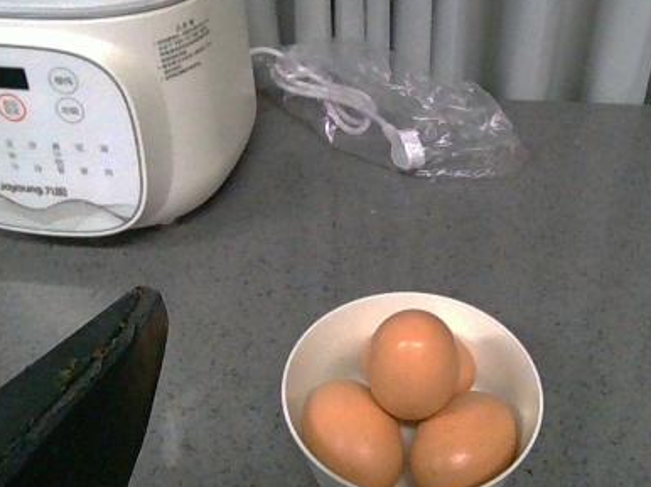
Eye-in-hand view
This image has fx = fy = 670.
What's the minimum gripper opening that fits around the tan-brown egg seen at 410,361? 4.2 cm
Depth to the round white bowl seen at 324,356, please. 33.7 cm
